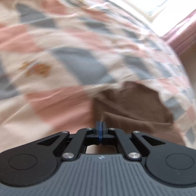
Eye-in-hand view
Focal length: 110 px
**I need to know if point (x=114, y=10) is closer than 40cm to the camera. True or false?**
false

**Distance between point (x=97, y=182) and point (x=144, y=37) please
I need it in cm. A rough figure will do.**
88

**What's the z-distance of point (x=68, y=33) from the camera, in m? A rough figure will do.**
0.33

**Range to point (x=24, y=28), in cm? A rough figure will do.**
24

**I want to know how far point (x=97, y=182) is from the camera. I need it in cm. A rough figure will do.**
4

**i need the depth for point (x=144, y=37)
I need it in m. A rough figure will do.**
0.69

